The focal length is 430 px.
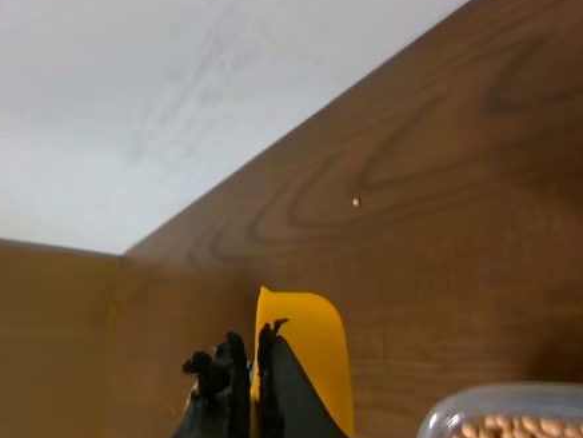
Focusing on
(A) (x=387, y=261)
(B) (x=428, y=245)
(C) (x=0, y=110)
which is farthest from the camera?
(C) (x=0, y=110)

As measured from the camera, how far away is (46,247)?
1.039 meters

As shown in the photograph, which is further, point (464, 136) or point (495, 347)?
point (464, 136)

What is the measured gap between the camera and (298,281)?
1.518 feet

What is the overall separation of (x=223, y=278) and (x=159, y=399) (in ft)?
0.964

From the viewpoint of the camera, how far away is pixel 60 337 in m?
1.010

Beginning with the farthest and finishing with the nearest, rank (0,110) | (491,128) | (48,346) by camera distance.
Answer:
(48,346), (0,110), (491,128)

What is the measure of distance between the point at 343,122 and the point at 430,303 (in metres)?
0.205

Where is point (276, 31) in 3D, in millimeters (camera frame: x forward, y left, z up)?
(369, 13, 160)

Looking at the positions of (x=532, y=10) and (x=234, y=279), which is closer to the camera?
(x=532, y=10)

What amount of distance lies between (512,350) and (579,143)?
127mm

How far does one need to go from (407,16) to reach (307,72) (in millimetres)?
103

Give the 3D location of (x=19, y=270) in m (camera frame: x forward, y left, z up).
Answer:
(0.992, 0.669, -0.127)

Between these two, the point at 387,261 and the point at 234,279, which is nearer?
the point at 387,261

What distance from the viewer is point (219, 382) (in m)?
0.076

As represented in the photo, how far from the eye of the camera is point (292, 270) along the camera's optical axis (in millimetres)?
473

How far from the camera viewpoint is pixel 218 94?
17.85 inches

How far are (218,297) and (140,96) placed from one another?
298mm

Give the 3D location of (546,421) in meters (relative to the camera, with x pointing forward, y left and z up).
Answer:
(0.205, -0.112, -0.089)

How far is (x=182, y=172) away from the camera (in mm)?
645

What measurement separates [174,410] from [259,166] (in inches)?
16.17

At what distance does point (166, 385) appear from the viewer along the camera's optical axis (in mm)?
713

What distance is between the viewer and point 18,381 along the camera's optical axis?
0.936 m
